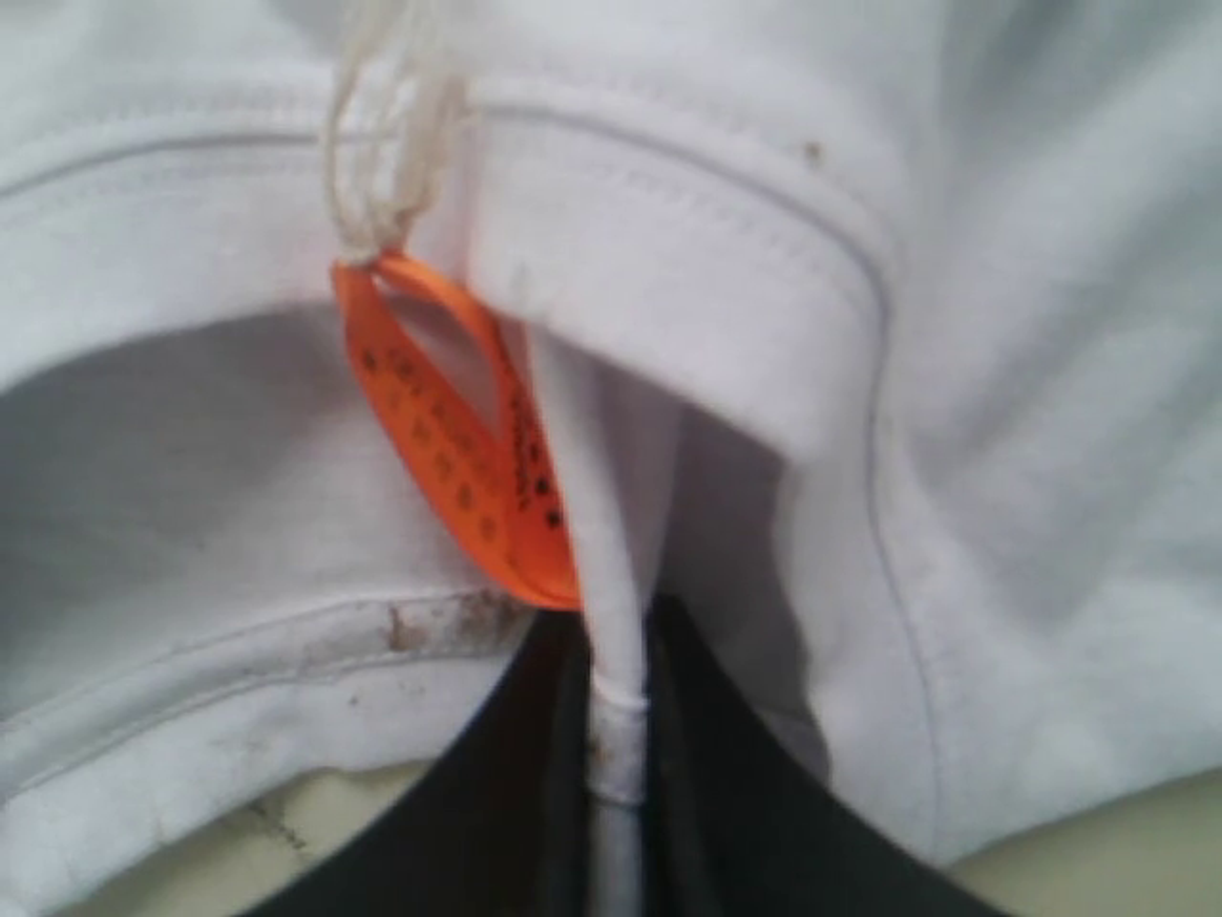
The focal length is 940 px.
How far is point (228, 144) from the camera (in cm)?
10.6
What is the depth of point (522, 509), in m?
0.11
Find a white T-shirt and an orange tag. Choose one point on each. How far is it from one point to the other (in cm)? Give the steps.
White T-shirt: at (892, 449), depth ≈ 12.1 cm
Orange tag: at (485, 478), depth ≈ 10.8 cm
Offset in the image plane ≈ 5.1 cm
Depth offset = 12.1 − 10.8 = 1.3 cm
Total distance = √(offset in the image plane² + depth offset²) = √(5.1² + 1.3²) = 5.3 cm
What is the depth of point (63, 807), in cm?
12.7
